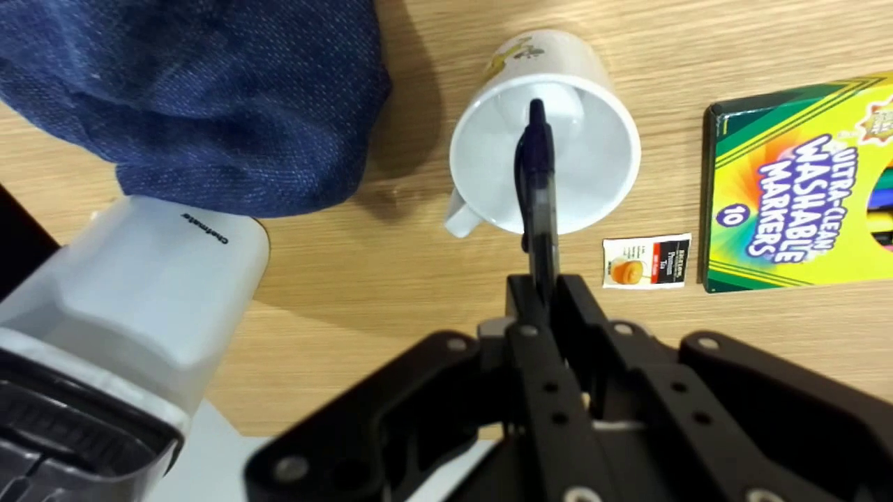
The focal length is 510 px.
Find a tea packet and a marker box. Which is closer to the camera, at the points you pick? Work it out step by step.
Tea packet: pixel (647, 262), depth ≈ 40.8 cm
Marker box: pixel (788, 194), depth ≈ 34.1 cm
Comparison: 34.1 < 40.8
Answer: marker box
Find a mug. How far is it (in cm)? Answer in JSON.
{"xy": [606, 153], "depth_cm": 26.4}
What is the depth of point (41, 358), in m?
0.261
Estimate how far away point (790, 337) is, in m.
0.454
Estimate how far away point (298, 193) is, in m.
0.310
